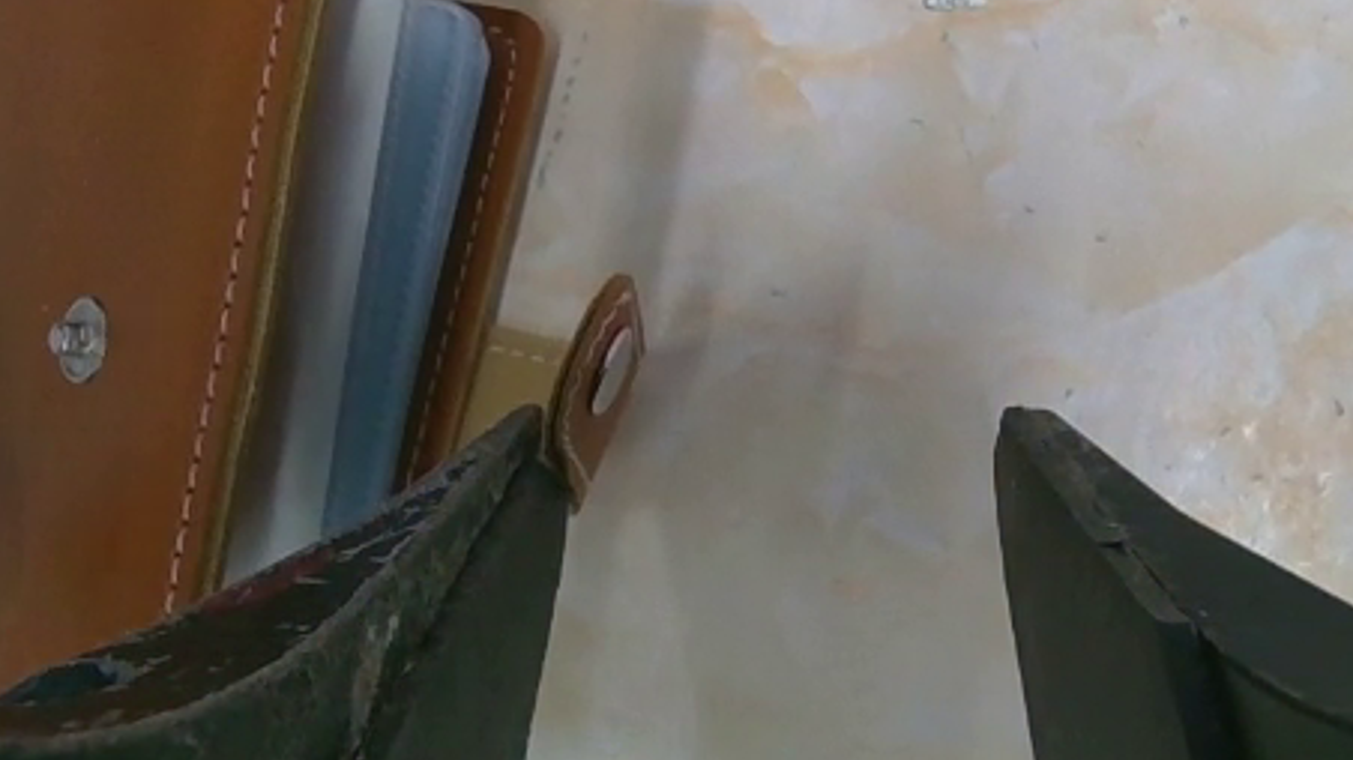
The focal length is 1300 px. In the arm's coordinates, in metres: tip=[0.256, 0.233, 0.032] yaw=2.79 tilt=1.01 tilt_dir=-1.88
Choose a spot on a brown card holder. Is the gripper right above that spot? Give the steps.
Brown card holder: pixel (67, 366)
Spot straight below the gripper: (799, 431)
Offset right in the picture: about -0.073 m
Offset up in the picture: about 0.006 m
Picture right, in the arm's axes = (cos(yaw), sin(yaw)) = (cos(2.79), sin(2.79)) = (-0.939, 0.344)
Picture up, in the arm's axes = (-sin(yaw), cos(yaw)) = (-0.344, -0.939)
Move = offset right * picture right + offset up * picture up = -0.073 * (-0.939, 0.344) + 0.006 * (-0.344, -0.939) = (0.066, -0.031) m
Goal = tip + move = (0.256, 0.233) + (0.066, -0.031) = (0.322, 0.202) m
Distance to move = sqrt(0.066^2 + (-0.031)^2) = 0.073 m
Lined up (within 0.02 m)? 0.073 >= 0.02, so no
